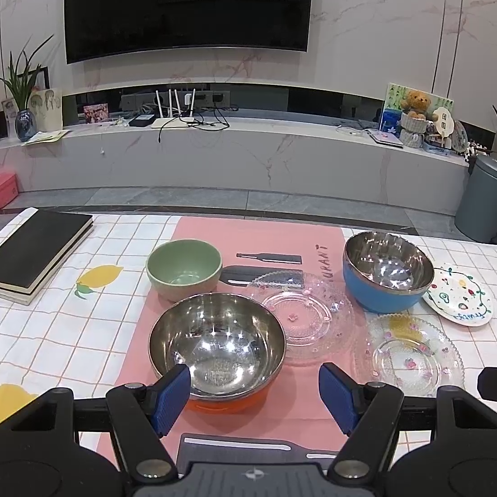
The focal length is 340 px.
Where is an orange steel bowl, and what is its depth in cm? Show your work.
Location: (216, 349)
Edge pixels: (148, 347), (285, 347)
Span in pixels = 285 - 148 = 137 px
Actual span ≈ 12.5 cm
Depth = focal length · actual span / span in pixels = 340 · 12.5 / 137 = 31.0 cm
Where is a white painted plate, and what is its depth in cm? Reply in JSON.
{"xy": [461, 300], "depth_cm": 45.4}
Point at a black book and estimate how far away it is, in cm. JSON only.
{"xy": [35, 252], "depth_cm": 46.1}
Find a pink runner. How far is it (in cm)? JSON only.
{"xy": [252, 241], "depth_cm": 54.4}
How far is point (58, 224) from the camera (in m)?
0.522
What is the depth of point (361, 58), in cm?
128.3
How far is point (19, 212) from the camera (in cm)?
140.6
